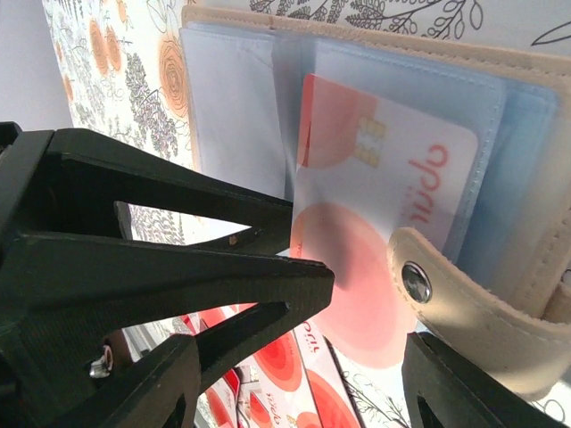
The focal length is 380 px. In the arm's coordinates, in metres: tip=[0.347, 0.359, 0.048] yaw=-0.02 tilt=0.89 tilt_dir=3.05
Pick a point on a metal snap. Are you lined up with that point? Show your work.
Metal snap: pixel (415, 278)
Where the gripper would land if lowered straight down: (385, 308)
Gap right in the picture: about 0.015 m
Gap up in the picture: about 0.020 m
Picture right, in the arm's axes = (cos(yaw), sin(yaw)) = (cos(-0.02), sin(-0.02)) = (1.000, -0.020)
Picture up, in the arm's axes = (-sin(yaw), cos(yaw)) = (0.020, 1.000)
Move = gap right * picture right + gap up * picture up = 0.015 * (1.000, -0.020) + 0.020 * (0.020, 1.000) = (0.015, 0.020) m
New position = tip + move = (0.347, 0.359) + (0.015, 0.020) = (0.362, 0.379) m
Length of the move = sqrt(0.015^2 + 0.020^2) = 0.025 m
Lined up (within 0.02 m)? 0.025 >= 0.02, so no
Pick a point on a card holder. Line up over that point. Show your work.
Card holder: pixel (508, 316)
Where the gripper would land if lowered straight down: (385, 308)
Gap right in the picture: about 0.036 m
Gap up in the picture: about 0.023 m, after correcting for the viewing angle (in raw pixels, the point is below the landing spot)
Picture right, in the arm's axes = (cos(yaw), sin(yaw)) = (cos(-0.02), sin(-0.02)) = (1.000, -0.020)
Picture up, in the arm's axes = (-sin(yaw), cos(yaw)) = (0.020, 1.000)
Move = gap right * picture right + gap up * picture up = 0.036 * (1.000, -0.020) + 0.023 * (0.020, 1.000) = (0.036, 0.022) m
New position = tip + move = (0.347, 0.359) + (0.036, 0.022) = (0.383, 0.381) m
Length of the move = sqrt(0.036^2 + 0.022^2) = 0.042 m
Already lined up (within 0.02 m)? 0.042 >= 0.02, so no
